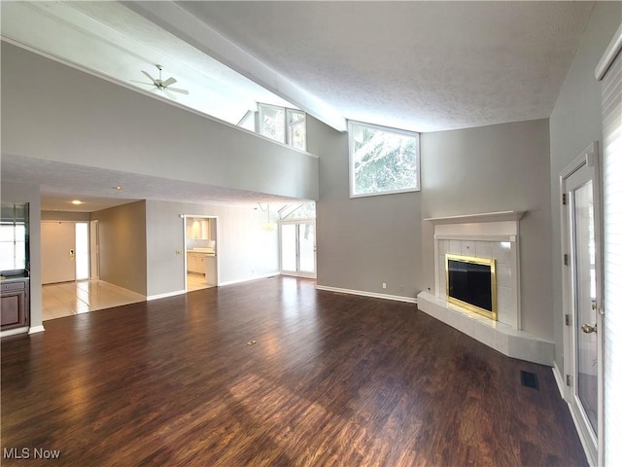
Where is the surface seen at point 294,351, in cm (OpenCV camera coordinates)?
(-21, 155, 341)

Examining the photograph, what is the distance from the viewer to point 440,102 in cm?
312

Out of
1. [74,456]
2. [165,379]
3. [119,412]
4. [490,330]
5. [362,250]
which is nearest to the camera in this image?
[74,456]

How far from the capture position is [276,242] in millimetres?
9656

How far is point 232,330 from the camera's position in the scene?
13.8 ft

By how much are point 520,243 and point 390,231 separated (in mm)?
2632

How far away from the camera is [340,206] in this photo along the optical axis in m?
6.74

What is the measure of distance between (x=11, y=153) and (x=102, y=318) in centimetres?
345

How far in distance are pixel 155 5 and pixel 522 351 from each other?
539 cm

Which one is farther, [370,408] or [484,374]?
[484,374]

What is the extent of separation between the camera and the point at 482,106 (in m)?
3.04

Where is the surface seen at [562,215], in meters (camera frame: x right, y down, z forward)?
(2.24, -0.16, 2.32)

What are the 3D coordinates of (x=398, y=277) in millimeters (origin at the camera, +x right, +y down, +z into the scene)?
(1973, 992, 5824)

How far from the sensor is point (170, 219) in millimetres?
6766

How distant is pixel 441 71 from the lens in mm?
2332

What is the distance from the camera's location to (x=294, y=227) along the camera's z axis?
9.34 meters

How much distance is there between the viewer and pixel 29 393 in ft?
8.34

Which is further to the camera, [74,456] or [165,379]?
[165,379]

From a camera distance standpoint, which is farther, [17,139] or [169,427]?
[17,139]

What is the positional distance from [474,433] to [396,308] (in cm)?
328

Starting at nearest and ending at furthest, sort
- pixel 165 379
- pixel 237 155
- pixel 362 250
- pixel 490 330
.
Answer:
1. pixel 165 379
2. pixel 490 330
3. pixel 237 155
4. pixel 362 250

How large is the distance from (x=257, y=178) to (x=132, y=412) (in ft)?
13.4

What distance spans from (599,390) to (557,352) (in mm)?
1628
